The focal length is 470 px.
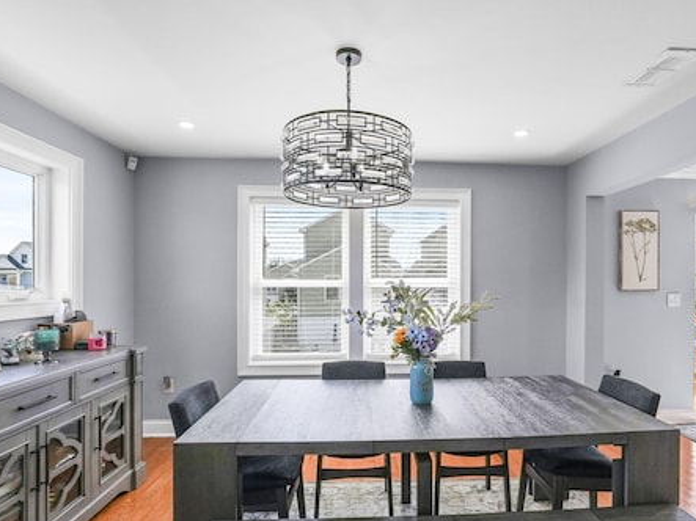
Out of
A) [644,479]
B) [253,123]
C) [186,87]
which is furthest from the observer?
[253,123]

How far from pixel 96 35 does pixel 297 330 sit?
2729 mm

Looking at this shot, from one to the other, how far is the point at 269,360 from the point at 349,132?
2.80m

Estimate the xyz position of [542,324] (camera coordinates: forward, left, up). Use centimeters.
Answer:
(426, -185, -60)

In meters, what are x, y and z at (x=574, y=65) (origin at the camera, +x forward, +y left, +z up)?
(2.32, -1.16, 1.00)

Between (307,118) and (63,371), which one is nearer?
(307,118)

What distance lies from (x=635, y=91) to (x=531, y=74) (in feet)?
2.30

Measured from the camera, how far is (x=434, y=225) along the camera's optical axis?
432cm

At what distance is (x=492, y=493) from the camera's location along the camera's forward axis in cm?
296

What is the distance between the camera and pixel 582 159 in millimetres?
4007

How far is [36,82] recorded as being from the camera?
2.77 meters

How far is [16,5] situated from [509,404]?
2751 mm

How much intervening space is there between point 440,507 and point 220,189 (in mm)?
3120

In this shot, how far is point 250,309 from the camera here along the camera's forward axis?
427 cm

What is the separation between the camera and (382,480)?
3257mm

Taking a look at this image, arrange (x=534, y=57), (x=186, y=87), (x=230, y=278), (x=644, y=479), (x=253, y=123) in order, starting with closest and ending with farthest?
(x=644, y=479), (x=534, y=57), (x=186, y=87), (x=253, y=123), (x=230, y=278)

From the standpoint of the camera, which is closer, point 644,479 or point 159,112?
point 644,479

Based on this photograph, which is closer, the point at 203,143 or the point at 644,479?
the point at 644,479

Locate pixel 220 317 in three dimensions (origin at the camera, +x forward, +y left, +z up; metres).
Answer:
(4.23, 1.12, -0.51)

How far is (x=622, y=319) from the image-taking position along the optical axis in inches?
168

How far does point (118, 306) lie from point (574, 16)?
380cm

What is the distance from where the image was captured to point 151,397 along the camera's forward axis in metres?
4.24

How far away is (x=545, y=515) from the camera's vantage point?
1713 millimetres
